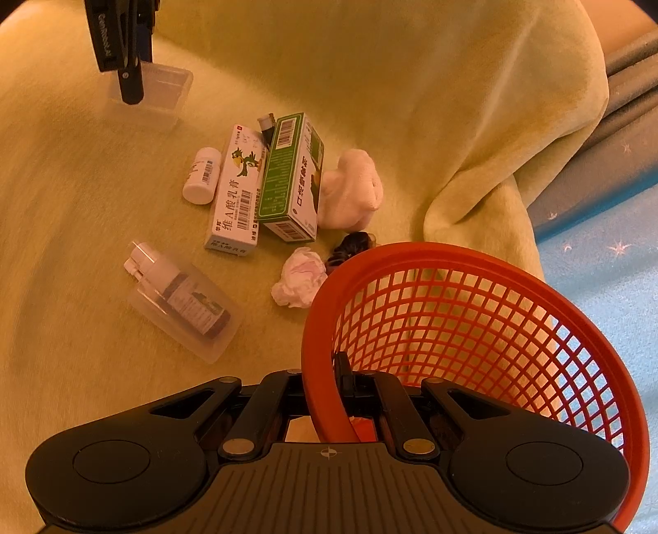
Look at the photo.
Q: Of the surface at column 401, row 41 and the surface at column 201, row 382, which lies nearer to the camera?
A: the surface at column 201, row 382
Q: how far away is the surface at column 549, row 134 from the surface at column 142, row 166
In millimeters, please.
A: 402 mm
Q: Please tell me whether the surface at column 169, row 505 or the surface at column 544, row 79 is farther from the camera.
A: the surface at column 544, row 79
Q: which of the surface at column 142, row 166 and the surface at column 497, row 185 does the camera see from farther away
A: the surface at column 497, row 185
Q: Find the real distance, not the image one, between the surface at column 201, row 382 and the surface at column 544, row 79. In millimeters, please.
A: 423 mm
Q: camera to the surface at column 549, row 134 distance pls
In millimeters, please.
A: 254 mm
